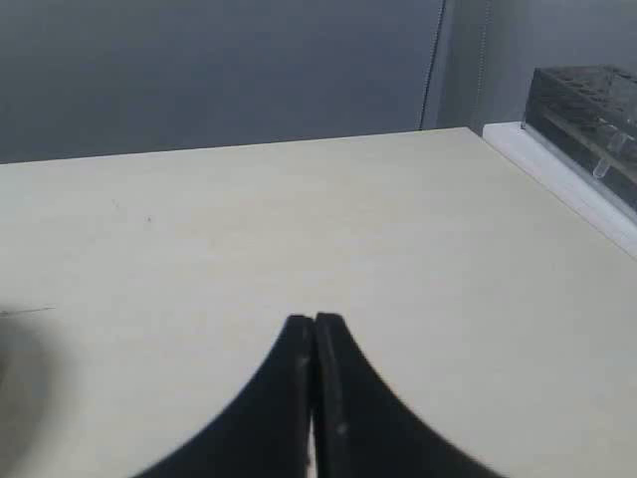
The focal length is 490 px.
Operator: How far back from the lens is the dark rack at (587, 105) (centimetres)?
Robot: 55.3 cm
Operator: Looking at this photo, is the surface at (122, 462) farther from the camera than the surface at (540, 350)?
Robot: no
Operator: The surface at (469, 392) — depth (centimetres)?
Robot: 32.5 cm
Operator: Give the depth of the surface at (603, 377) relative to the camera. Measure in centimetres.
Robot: 33.4 cm
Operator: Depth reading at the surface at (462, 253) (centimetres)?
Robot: 45.2 cm
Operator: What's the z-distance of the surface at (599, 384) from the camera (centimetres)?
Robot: 33.0 cm
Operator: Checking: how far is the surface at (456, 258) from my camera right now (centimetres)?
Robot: 44.5 cm
